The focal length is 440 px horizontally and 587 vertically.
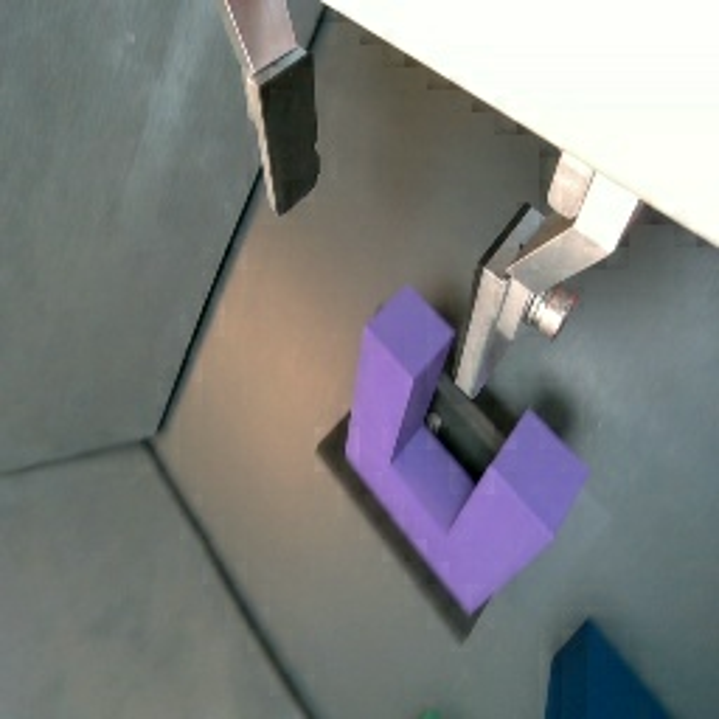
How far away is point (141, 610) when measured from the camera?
0.353m

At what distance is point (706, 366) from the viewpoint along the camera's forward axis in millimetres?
213

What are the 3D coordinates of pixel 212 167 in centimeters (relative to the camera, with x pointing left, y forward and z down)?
(10.4, 32.7, -10.8)

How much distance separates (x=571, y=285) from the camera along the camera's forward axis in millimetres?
240

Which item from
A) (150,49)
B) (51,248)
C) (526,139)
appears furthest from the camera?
(51,248)

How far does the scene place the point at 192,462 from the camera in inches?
15.25

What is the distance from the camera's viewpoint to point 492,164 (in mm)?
257

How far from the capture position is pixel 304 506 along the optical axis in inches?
13.04

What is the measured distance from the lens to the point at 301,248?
1.063 feet

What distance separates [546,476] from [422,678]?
17.4 cm

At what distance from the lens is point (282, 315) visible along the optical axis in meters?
0.335

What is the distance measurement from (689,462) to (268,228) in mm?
287

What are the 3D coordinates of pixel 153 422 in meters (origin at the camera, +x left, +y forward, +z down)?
(0.178, 0.392, 0.043)

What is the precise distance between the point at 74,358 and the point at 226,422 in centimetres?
13.3

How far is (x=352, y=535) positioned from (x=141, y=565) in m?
0.189

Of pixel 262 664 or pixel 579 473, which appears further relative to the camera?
pixel 262 664

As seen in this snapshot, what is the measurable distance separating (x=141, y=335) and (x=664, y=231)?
1.198 feet

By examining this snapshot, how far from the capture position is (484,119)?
0.848 ft

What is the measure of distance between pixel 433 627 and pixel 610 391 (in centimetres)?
15.5

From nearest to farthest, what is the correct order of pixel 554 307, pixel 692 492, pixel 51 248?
pixel 554 307, pixel 692 492, pixel 51 248

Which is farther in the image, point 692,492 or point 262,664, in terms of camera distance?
point 262,664

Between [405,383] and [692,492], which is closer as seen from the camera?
[405,383]

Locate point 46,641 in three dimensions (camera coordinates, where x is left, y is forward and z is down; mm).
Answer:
(239, 340, 166)
